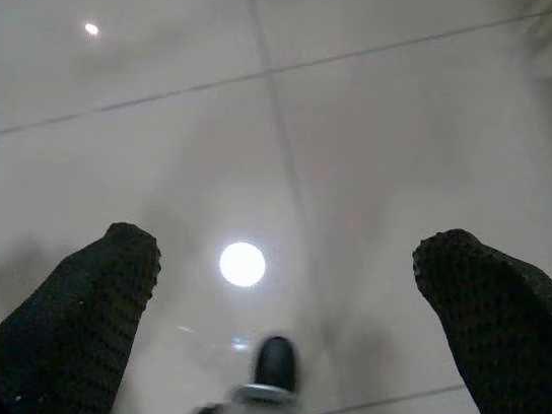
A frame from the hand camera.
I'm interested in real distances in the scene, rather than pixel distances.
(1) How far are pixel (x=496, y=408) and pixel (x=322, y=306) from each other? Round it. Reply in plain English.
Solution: The distance separating pixel (x=496, y=408) and pixel (x=322, y=306) is roughly 23 in.
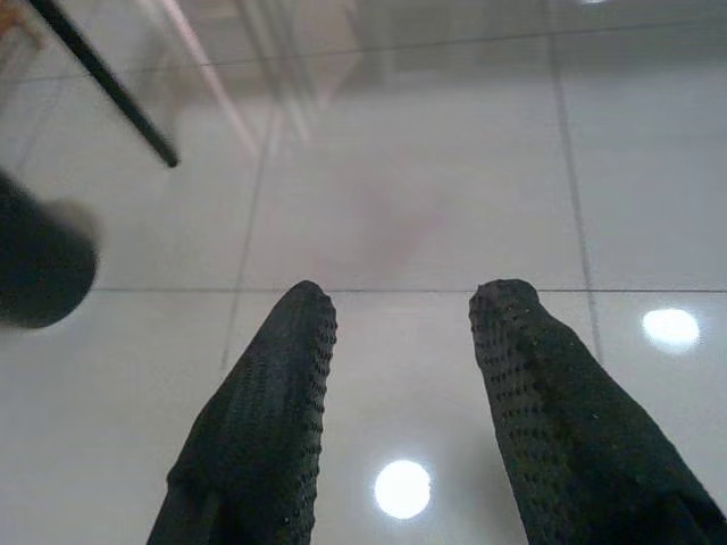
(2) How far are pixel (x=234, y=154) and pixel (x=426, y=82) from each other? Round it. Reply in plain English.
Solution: The distance separating pixel (x=234, y=154) and pixel (x=426, y=82) is roughly 16 in.
